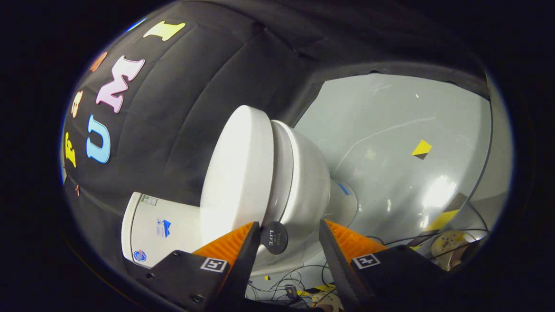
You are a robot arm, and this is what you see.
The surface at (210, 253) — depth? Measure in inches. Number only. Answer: 3.2
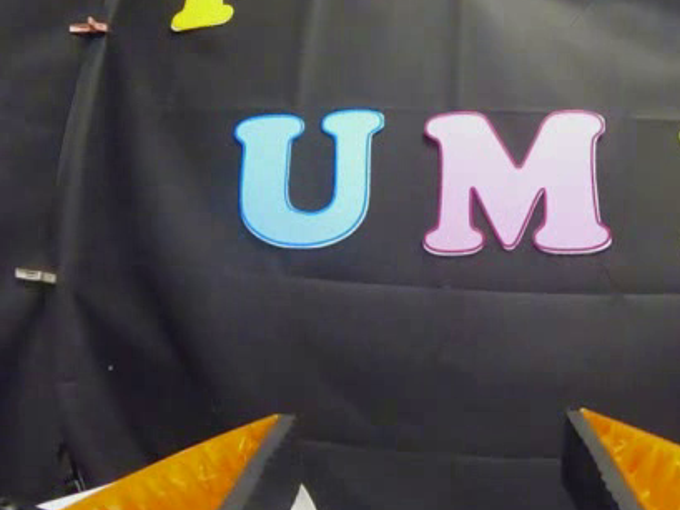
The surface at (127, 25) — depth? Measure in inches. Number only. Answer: 55.0
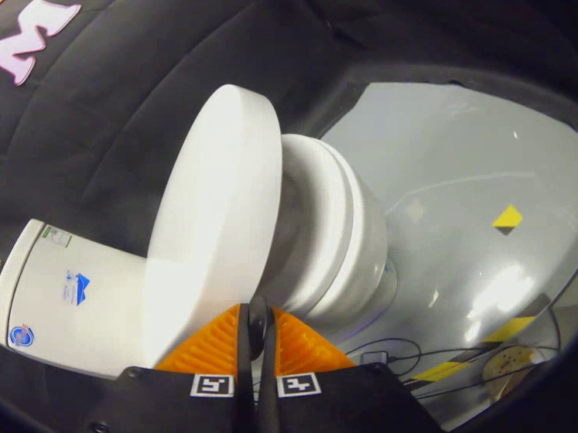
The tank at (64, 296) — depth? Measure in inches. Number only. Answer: 10.8
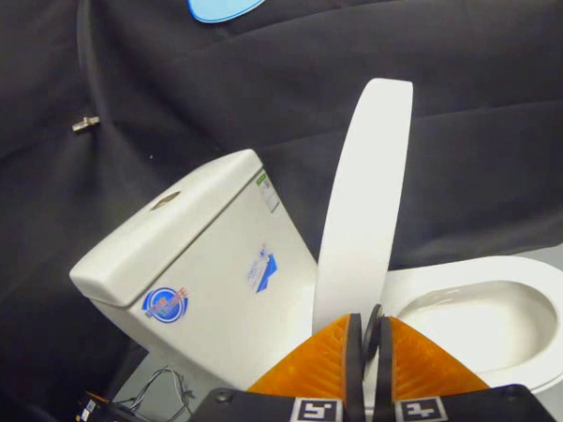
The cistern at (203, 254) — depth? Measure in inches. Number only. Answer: 13.0
